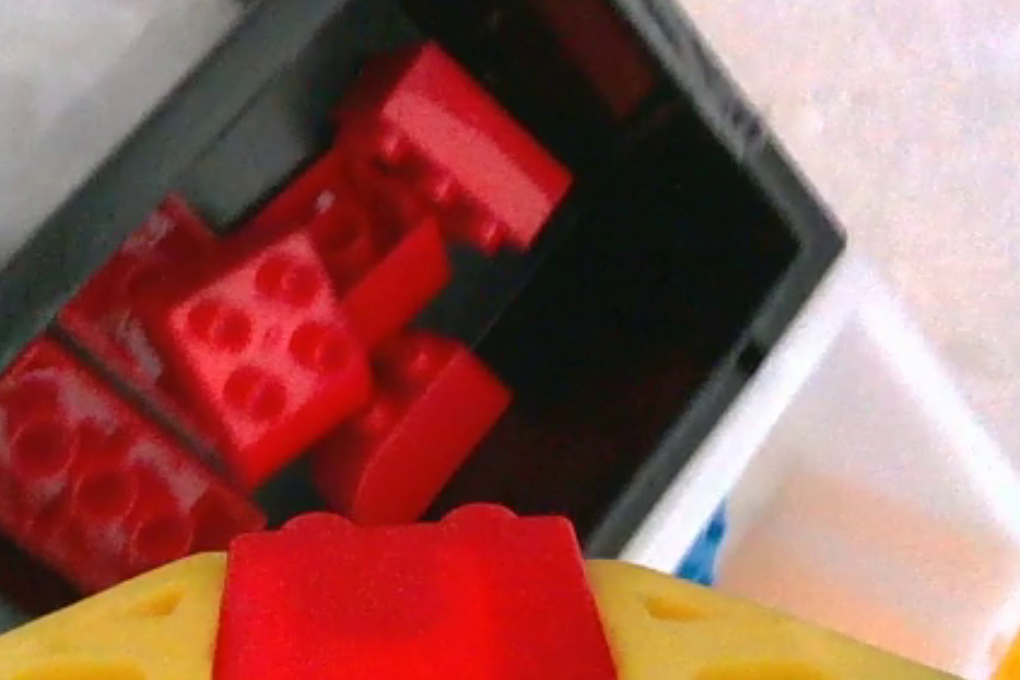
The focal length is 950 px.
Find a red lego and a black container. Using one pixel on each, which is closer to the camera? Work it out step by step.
Red lego: at (403, 613), depth ≈ 7.1 cm
Black container: at (133, 179), depth ≈ 13.5 cm
Compare the depths: 7.1 < 13.5
Closer to the camera: red lego
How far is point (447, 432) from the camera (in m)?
0.215
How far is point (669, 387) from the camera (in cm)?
19.3
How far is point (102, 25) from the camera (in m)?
0.204
